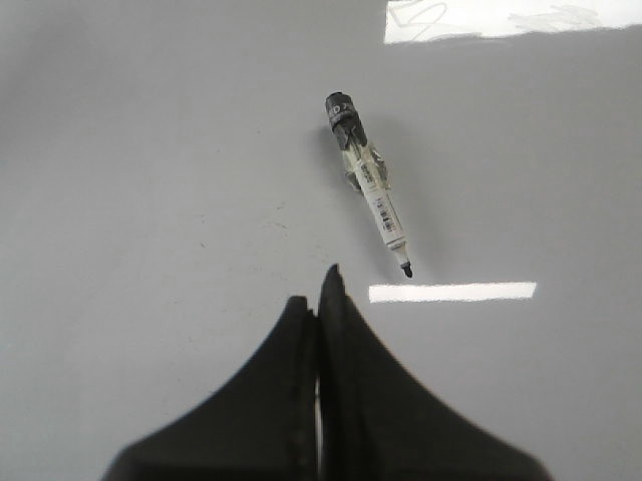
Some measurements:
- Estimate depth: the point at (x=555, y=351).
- 32.9 centimetres
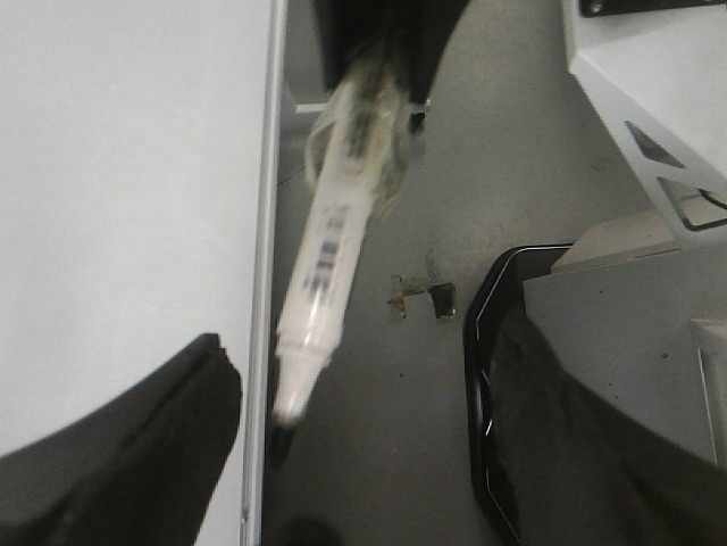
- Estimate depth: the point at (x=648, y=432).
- 8.0 centimetres
